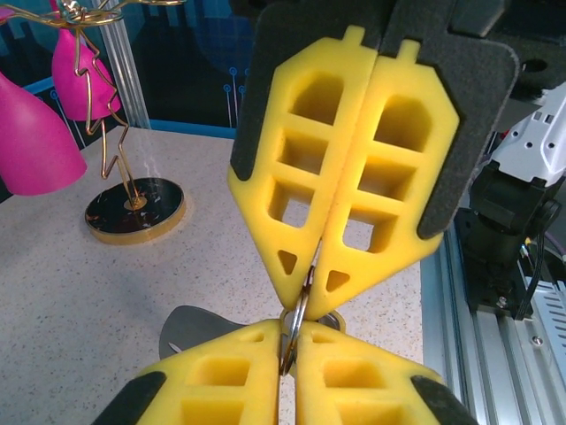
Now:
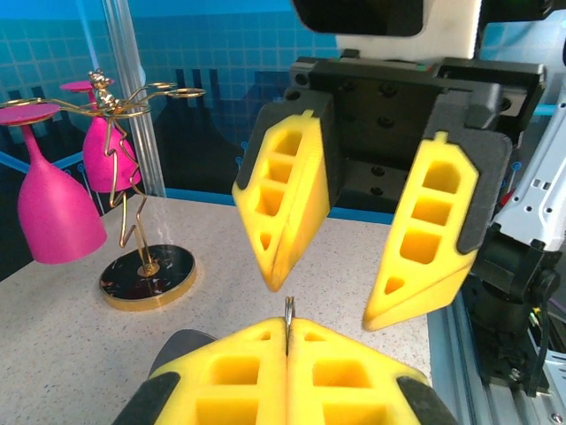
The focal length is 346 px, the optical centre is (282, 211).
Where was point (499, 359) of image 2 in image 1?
[487, 288]
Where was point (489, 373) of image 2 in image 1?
[477, 301]
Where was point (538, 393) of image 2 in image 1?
[524, 318]
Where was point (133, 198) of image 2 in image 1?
[115, 130]
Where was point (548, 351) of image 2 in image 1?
[535, 281]
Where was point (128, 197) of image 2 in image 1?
[109, 128]
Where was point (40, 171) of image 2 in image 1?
[2, 92]
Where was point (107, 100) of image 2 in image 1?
[71, 7]
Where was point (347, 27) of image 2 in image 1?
moved
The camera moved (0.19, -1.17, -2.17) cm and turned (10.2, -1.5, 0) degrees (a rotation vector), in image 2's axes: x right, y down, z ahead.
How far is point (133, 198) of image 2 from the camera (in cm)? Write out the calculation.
Match in image 1: (115, 130)
Lens distortion: small
Corrected for the turn = (115, 130) rotated by (-10.2, 1.5, 0) degrees = (130, 194)
Parallax in y = 194 - 198 = -4 px, too small to triangulate
Estimated depth ~ 87.3 cm
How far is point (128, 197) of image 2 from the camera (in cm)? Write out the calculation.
Match in image 1: (109, 128)
Lens distortion: small
Corrected for the turn = (109, 128) rotated by (-10.2, 1.5, 0) degrees = (124, 192)
Parallax in y = 192 - 197 = -5 px, too small to triangulate
Estimated depth ~ 87.9 cm
